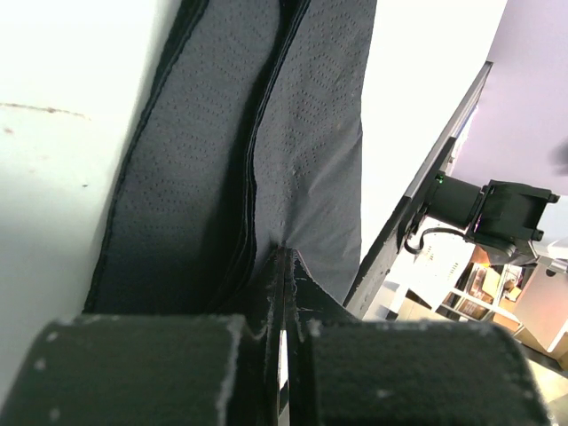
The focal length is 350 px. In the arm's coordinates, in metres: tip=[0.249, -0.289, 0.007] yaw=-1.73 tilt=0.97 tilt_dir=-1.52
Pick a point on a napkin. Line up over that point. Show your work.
Napkin: pixel (213, 177)
Spot straight below the gripper: (275, 252)
Error right in the image ≈ -0.027 m
Error up in the image ≈ 0.053 m
Image right, in the arm's axes = (cos(yaw), sin(yaw)) = (cos(-1.73), sin(-1.73)) = (-0.159, -0.987)
Image up, in the arm's axes = (-sin(yaw), cos(yaw)) = (0.987, -0.159)
Move = error right × image right + error up × image up = -0.027 × (-0.159, -0.987) + 0.053 × (0.987, -0.159) = (0.057, 0.018) m
New position = tip + move = (0.249, -0.289) + (0.057, 0.018) = (0.306, -0.271) m
Distance to move = √(0.057² + 0.018²) = 0.060 m
Lined up to begin with (within 0.02 m)? 0.060 ≥ 0.02, so no
